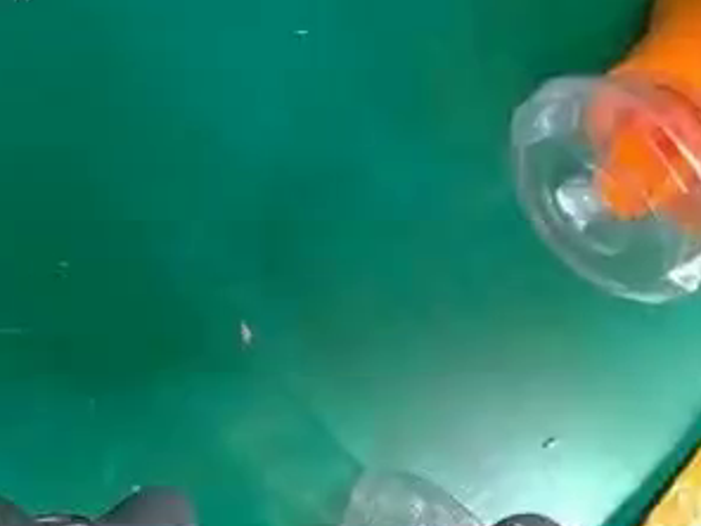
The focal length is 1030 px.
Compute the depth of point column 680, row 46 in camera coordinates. Approximately 25.3 cm
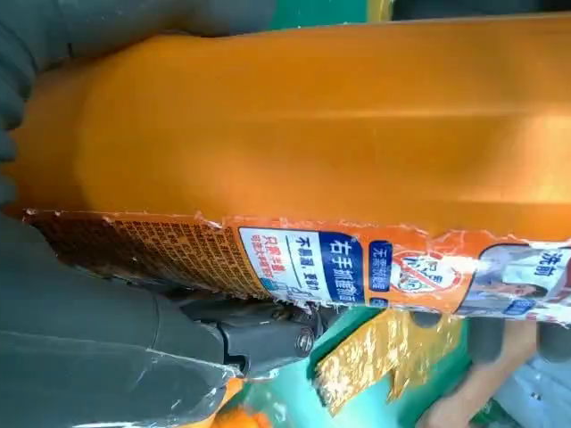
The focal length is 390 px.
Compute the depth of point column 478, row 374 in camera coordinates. Approximately 67.1 cm
